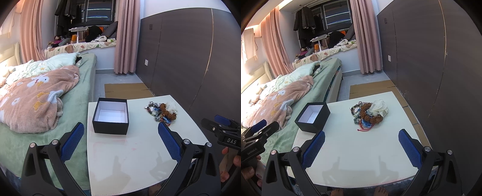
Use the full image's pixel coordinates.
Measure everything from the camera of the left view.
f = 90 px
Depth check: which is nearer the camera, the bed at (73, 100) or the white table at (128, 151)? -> white table
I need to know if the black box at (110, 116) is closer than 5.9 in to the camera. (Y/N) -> N
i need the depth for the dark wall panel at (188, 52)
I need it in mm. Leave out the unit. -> 605
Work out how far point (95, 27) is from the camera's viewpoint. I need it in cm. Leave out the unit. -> 161.0
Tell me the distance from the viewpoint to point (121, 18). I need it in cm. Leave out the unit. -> 115.5
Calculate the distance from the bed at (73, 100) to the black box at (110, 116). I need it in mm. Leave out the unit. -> 213
